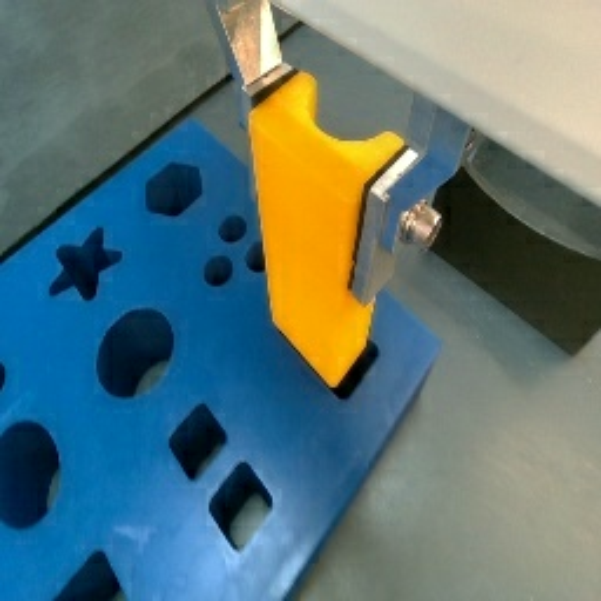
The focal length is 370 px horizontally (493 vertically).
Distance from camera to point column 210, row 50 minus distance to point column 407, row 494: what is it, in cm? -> Roughly 16.7 cm farther from the camera.
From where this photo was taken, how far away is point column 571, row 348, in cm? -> Roughly 23.8 cm from the viewpoint.
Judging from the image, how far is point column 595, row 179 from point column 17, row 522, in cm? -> Estimated: 23.4 cm.
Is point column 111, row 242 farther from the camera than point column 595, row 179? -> Yes
